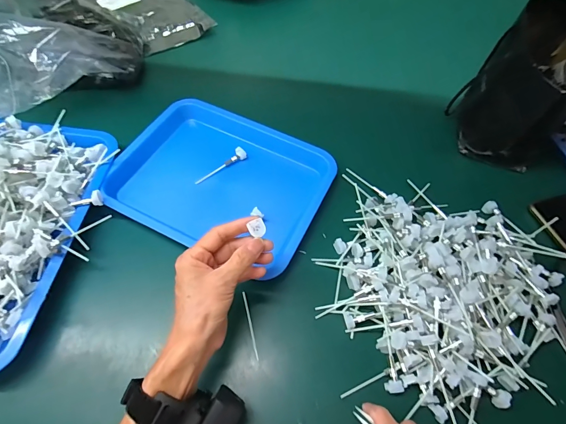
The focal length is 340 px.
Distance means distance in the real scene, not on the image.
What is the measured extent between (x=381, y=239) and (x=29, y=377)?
438 mm

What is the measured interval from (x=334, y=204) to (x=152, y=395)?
312 mm

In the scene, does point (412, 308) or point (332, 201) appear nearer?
point (412, 308)

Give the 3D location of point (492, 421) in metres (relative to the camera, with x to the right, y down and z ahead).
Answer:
(0.219, 0.219, 0.354)

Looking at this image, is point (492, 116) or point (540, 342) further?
point (492, 116)

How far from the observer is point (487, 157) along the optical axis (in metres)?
0.54

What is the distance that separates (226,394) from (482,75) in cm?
58.5

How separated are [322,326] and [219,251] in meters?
0.15

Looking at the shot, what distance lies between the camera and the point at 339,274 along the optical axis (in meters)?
0.43

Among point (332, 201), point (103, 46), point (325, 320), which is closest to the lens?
point (325, 320)

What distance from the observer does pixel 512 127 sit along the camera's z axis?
48.5 cm

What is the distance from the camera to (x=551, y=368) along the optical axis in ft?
1.27

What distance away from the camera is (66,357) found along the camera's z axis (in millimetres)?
381

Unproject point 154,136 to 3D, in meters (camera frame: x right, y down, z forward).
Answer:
(-0.197, -0.116, 0.519)

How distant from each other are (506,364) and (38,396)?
51.1 cm

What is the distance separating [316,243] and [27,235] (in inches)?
13.90

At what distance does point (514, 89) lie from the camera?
47.1 cm

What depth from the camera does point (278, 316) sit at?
1.317ft

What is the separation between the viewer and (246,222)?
1.118 feet

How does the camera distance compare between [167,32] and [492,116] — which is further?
[167,32]

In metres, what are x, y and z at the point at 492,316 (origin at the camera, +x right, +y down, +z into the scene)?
(0.240, 0.120, 0.389)

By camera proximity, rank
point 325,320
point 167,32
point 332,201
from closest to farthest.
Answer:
point 325,320
point 332,201
point 167,32

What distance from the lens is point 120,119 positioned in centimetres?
62.5
